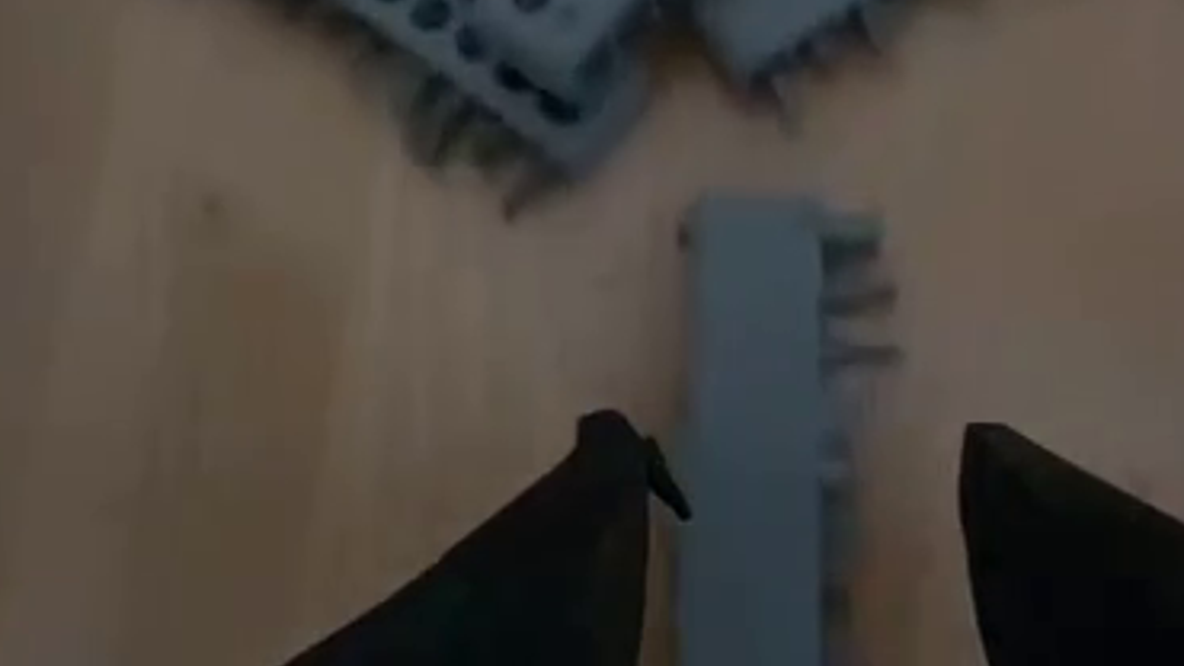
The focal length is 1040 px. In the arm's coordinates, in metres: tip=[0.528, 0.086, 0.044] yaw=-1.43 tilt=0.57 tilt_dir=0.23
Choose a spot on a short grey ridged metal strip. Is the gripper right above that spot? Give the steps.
Short grey ridged metal strip: at (763, 475)
Spot straight below the gripper: (791, 483)
Error right in the picture ≈ -0.004 m
Error up in the picture ≈ 0.002 m
Picture right, in the arm's axes = (cos(yaw), sin(yaw)) = (cos(-1.43), sin(-1.43)) = (0.140, -0.990)
Picture up, in the arm's axes = (-sin(yaw), cos(yaw)) = (0.990, 0.140)
Move = error right × picture right + error up × picture up = -0.004 × (0.140, -0.990) + 0.002 × (0.990, 0.140) = (0.001, 0.004) m
New position = tip + move = (0.528, 0.086) + (0.001, 0.004) = (0.529, 0.090) m
Distance to move = √(0.001² + 0.004²) = 0.004 m
Lined up (within 0.02 m)? 0.004 < 0.02, so yes
